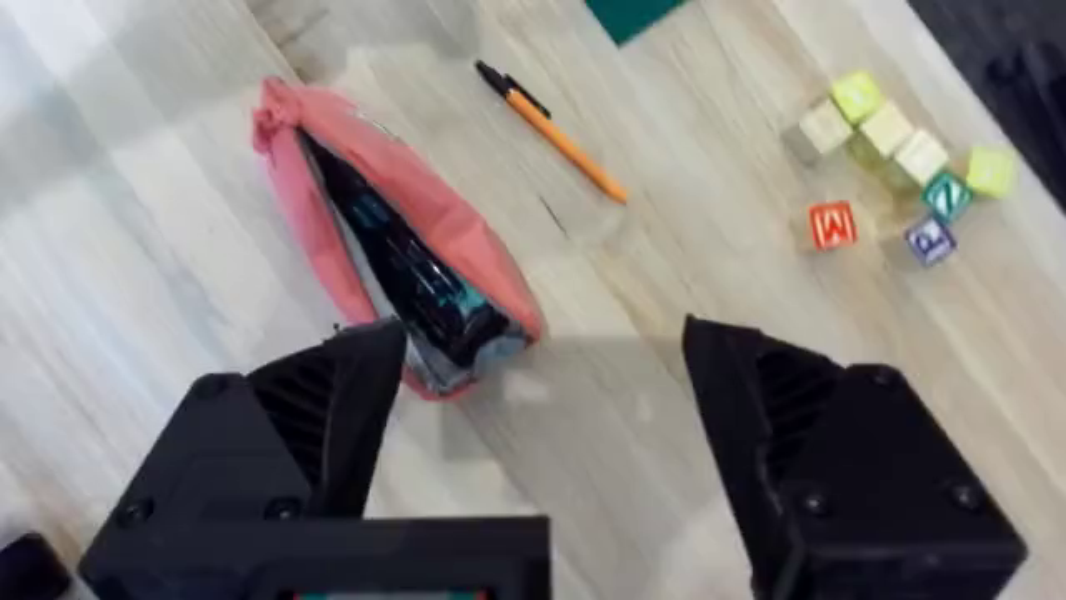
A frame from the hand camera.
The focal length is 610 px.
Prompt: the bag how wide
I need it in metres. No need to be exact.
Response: 0.09

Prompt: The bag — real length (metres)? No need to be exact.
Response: 0.20

